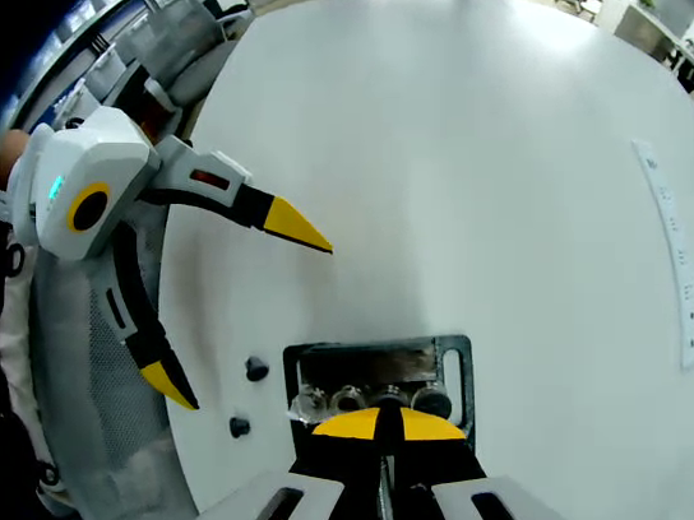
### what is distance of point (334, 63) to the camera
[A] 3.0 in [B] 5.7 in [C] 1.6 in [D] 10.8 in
[D] 10.8 in

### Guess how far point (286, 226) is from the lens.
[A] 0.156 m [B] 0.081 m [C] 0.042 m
[A] 0.156 m

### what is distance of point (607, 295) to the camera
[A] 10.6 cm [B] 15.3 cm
[B] 15.3 cm

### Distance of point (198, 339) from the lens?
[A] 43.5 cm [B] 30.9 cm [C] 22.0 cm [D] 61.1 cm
[C] 22.0 cm

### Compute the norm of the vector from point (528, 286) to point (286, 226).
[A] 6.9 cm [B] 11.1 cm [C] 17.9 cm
[C] 17.9 cm

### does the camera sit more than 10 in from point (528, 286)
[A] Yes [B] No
[B] No

